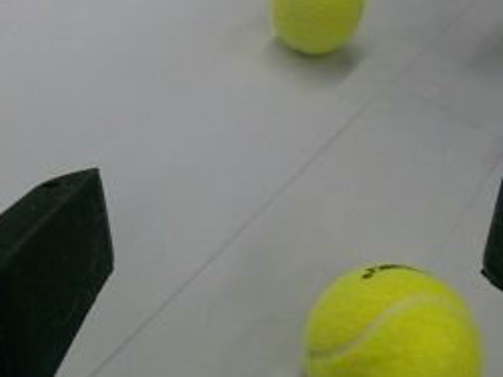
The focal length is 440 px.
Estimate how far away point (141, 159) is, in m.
0.260
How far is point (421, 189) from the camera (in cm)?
26.5
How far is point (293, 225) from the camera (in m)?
0.243
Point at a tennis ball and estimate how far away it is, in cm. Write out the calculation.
Location: (393, 337)
Endpoints: (305, 353), (481, 353)
Size in the image = 481 - 305 = 176 px
True size ~ 6.3 cm
Distance = focal length * true size / size in the image = 440 * 6.3 / 176 = 15.8 cm
